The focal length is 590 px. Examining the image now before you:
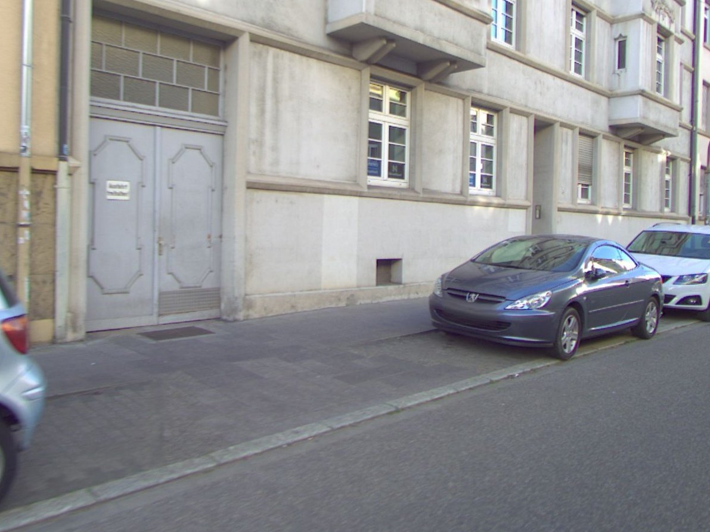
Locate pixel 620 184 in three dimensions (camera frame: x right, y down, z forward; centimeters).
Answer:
(779, -237, 1869)

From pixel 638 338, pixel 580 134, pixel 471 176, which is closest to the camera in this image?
pixel 638 338

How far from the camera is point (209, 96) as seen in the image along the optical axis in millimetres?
8792

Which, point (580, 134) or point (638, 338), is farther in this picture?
point (580, 134)

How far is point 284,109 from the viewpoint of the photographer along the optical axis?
8833 millimetres

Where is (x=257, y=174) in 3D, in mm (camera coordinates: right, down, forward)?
(-1424, -1288, 8467)

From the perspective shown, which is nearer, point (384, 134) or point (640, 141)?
point (384, 134)

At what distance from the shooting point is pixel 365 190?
10.2 meters

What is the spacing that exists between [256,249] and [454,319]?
300 cm

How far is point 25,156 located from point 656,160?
20.3m

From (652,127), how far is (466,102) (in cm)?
986

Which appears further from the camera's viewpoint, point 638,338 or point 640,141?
point 640,141

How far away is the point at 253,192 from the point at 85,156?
2600mm

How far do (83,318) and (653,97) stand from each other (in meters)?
17.3

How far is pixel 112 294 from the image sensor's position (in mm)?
7283

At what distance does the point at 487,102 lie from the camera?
1327cm

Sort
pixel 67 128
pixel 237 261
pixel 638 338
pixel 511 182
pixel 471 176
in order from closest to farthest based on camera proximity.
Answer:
pixel 67 128
pixel 237 261
pixel 638 338
pixel 471 176
pixel 511 182

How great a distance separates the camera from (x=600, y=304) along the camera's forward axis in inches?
318

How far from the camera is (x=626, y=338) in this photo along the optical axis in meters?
8.90

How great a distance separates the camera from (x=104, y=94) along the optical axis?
7007 mm

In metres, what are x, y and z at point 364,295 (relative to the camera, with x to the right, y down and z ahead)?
(0.13, 0.47, 10.38)

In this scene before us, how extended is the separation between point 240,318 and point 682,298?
7.96 meters

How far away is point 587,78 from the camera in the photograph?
54.3 ft
